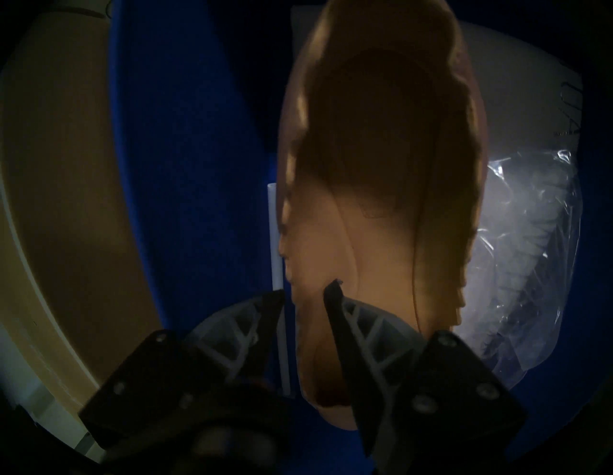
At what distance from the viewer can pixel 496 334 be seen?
0.130 meters

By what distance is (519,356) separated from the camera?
4.93 inches

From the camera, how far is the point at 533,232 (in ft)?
0.339

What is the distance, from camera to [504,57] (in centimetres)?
8.2

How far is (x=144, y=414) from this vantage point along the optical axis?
0.153 feet

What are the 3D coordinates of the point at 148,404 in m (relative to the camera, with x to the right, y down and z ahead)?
(-0.040, 0.045, 0.050)

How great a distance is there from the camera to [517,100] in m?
0.088

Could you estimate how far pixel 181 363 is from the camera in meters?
0.064

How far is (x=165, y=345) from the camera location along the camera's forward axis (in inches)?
2.66
